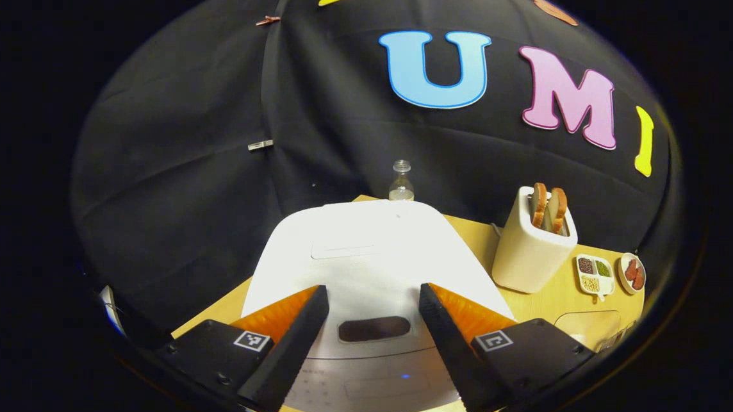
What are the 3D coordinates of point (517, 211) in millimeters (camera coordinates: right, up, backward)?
(300, -14, -329)

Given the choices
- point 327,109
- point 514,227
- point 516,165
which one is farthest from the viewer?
point 327,109

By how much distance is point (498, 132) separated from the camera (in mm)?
441

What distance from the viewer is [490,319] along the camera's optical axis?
0.085 m

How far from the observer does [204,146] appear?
20.65 inches

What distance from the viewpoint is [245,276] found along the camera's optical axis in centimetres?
76.4

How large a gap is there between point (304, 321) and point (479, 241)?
498 mm

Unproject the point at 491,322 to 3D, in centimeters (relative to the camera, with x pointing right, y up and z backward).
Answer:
(7.0, -7.4, -8.1)

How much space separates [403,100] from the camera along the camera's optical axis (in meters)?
0.522

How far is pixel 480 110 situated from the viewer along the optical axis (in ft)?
1.428

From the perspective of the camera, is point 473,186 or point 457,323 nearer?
point 457,323

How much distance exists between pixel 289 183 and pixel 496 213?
79.0 cm

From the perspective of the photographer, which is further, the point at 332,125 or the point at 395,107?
the point at 332,125

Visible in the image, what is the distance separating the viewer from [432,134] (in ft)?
1.757

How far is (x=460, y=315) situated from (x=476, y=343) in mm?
36

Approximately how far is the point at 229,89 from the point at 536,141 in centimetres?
103.2

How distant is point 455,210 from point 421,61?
1.752ft

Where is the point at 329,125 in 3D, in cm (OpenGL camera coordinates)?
(-13.1, 32.0, -66.5)

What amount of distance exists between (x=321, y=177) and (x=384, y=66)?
52.6 cm

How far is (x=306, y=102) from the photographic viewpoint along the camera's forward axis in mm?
651

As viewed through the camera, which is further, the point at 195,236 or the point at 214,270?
the point at 214,270

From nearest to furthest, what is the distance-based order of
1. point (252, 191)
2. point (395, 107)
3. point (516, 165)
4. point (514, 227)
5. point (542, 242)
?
point (542, 242) < point (514, 227) < point (516, 165) < point (395, 107) < point (252, 191)

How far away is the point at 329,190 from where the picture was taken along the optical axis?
2.677 ft
